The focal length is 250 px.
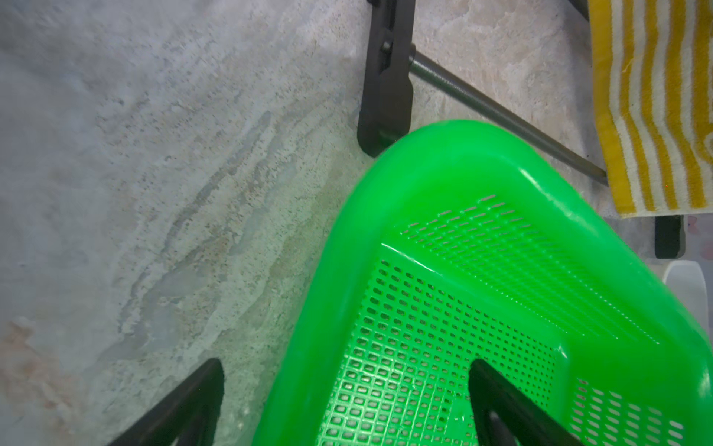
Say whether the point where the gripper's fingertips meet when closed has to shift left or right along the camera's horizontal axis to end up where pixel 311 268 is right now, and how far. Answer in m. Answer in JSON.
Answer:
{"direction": "left", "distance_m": 0.026}

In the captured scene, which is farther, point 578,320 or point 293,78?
point 578,320

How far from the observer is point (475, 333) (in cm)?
20.2

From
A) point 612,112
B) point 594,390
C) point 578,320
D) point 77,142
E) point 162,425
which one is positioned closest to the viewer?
point 162,425

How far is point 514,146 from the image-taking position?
9.8 cm

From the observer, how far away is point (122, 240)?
120 mm

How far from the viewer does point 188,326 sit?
0.425 feet

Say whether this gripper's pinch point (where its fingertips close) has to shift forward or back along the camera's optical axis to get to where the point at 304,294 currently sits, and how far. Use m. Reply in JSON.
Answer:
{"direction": "forward", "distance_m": 0.061}

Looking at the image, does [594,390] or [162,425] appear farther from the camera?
[594,390]

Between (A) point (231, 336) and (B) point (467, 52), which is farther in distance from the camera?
(B) point (467, 52)

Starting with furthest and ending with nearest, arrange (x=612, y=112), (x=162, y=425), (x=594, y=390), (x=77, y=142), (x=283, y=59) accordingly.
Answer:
(x=612, y=112) → (x=594, y=390) → (x=283, y=59) → (x=77, y=142) → (x=162, y=425)

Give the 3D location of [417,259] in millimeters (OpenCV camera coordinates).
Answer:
(47, 22, 177)

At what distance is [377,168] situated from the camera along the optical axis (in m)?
0.095

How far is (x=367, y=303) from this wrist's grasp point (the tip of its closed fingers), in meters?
0.068

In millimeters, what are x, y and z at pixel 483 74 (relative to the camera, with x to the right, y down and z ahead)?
(125, -135, 236)

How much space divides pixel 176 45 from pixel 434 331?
23.0cm

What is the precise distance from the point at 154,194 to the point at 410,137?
127 mm

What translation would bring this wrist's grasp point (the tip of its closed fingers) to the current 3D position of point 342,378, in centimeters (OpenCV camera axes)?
(-0.6, 3.7, 6.0)

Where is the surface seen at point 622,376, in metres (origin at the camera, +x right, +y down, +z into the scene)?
(0.253, 0.130, 0.231)

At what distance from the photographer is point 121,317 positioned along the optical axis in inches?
4.69

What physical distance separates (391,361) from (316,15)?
0.729ft

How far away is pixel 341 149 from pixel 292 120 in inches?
1.41

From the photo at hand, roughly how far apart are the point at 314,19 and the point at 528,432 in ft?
0.703

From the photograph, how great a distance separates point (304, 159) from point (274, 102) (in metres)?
0.036

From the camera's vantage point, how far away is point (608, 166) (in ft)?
1.002

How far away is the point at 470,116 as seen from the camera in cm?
22.6

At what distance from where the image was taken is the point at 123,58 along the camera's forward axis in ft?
0.400
